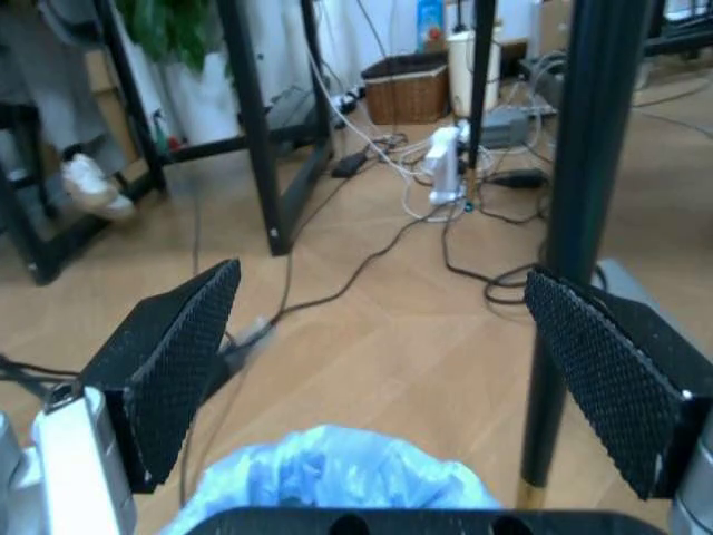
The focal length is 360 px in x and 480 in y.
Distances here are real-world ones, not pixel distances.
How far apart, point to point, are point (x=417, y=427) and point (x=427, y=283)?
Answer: 32.3 cm
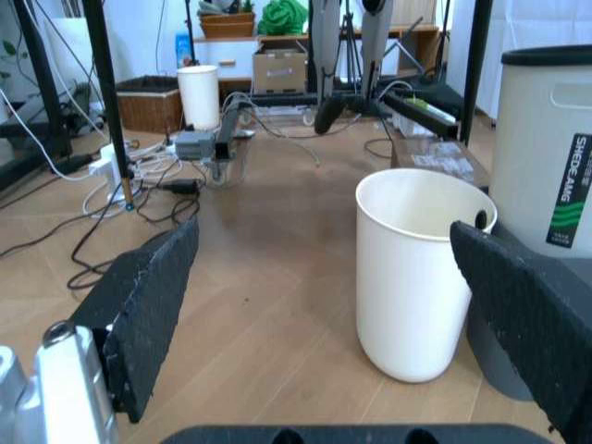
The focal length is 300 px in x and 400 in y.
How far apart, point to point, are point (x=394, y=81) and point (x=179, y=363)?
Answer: 186.6 cm
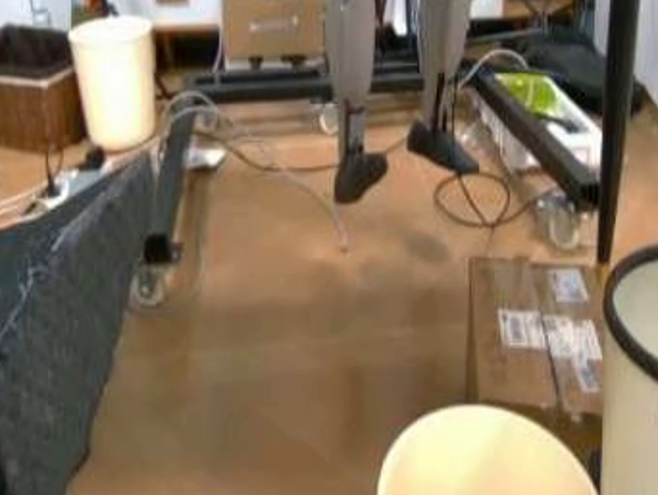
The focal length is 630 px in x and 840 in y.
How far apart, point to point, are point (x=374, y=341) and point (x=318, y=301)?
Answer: 16.3 cm
